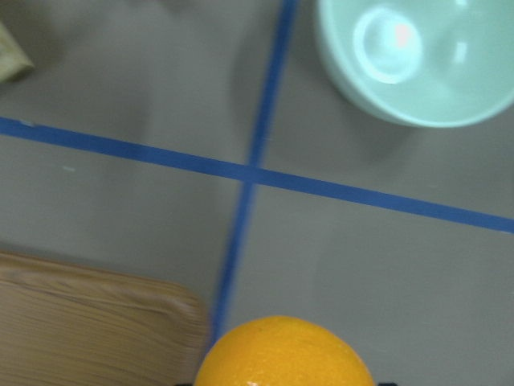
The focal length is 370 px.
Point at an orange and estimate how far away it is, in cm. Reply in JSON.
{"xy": [271, 350], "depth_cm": 13.2}
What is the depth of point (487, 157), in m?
0.267
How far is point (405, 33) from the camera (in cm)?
24.4
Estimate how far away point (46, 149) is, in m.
0.222
